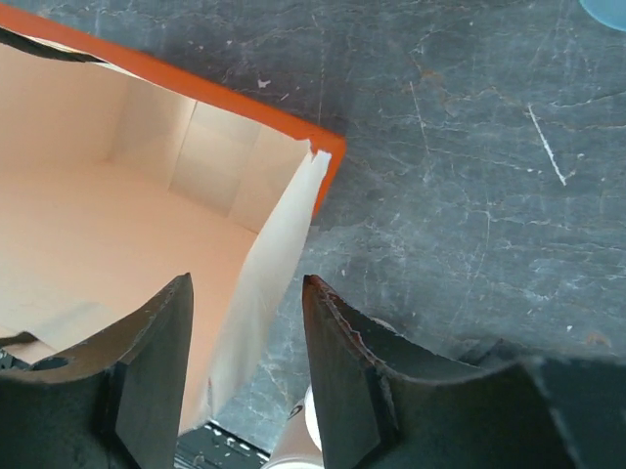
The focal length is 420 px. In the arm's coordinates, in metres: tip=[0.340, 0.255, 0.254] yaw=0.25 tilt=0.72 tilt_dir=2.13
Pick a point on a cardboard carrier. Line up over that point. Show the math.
Cardboard carrier: at (65, 175)
Where the gripper would land: (319, 199)
Gap right in the picture: about -0.203 m
Gap up in the picture: about 0.024 m
Picture right, in the arm's axes = (cos(yaw), sin(yaw)) = (cos(0.25), sin(0.25)) = (0.969, 0.247)
Picture up, in the arm's axes = (-sin(yaw), cos(yaw)) = (-0.247, 0.969)
Move = gap right * picture right + gap up * picture up = -0.203 * (0.969, 0.247) + 0.024 * (-0.247, 0.969) = (-0.203, -0.027) m
New position = tip + move = (0.340, 0.255) + (-0.203, -0.027) = (0.137, 0.228) m
Length of the move = sqrt((-0.203)^2 + (-0.027)^2) = 0.205 m
Lined up before moving (within 0.02 m)? 0.205 >= 0.02, so no
